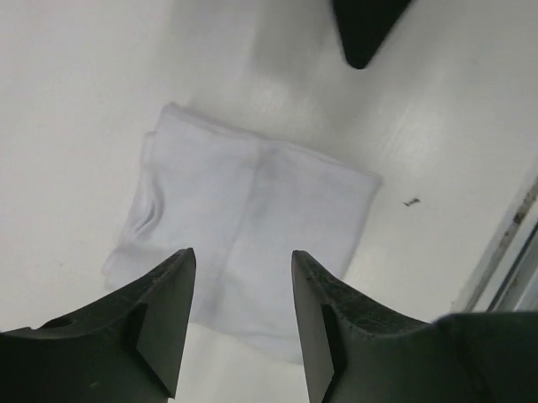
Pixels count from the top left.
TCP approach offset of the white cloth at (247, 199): 4.3 inches.
